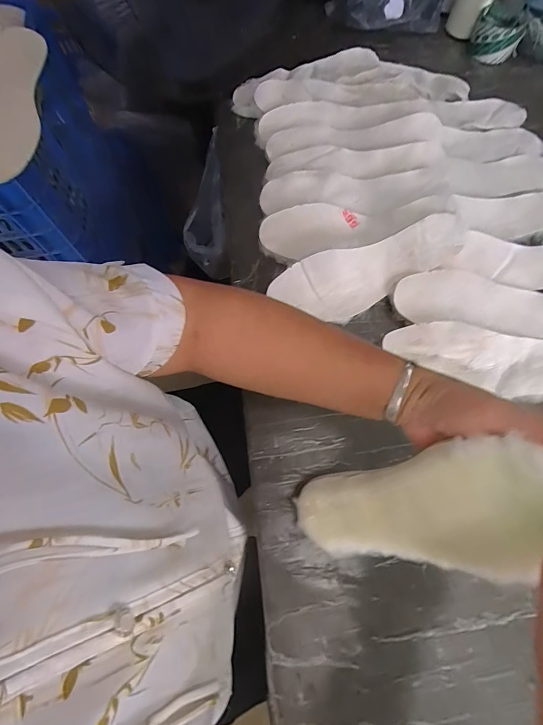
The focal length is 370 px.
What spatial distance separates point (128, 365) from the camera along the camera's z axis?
0.271 metres

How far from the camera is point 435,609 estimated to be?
395 millimetres

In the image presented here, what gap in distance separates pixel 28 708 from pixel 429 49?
3.440ft

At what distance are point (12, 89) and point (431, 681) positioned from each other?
0.979 metres

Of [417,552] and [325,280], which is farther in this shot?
[325,280]

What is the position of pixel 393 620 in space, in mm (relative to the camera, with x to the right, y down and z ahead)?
(118, 243, 393)

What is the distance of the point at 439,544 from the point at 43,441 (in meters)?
0.285

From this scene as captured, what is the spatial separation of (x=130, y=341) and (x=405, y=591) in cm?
36.0

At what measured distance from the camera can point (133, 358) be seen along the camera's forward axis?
271 millimetres

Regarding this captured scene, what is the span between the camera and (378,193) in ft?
1.732

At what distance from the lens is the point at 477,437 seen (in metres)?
0.252

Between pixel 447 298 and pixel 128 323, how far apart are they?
0.401 meters

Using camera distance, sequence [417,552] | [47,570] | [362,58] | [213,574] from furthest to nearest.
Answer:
1. [362,58]
2. [417,552]
3. [213,574]
4. [47,570]

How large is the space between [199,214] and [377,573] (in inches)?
24.77

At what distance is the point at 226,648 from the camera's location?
289 millimetres

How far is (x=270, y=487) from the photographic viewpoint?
43.3 centimetres

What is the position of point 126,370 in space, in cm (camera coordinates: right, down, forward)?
(-10.5, 0.3, 27.3)

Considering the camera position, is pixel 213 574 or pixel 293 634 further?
pixel 293 634

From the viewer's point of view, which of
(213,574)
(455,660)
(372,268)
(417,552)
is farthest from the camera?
(372,268)

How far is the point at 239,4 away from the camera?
464 mm

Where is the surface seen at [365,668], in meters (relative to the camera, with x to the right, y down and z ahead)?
(0.087, 0.277, 0.382)

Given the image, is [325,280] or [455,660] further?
[325,280]

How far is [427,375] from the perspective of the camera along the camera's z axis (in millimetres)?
294
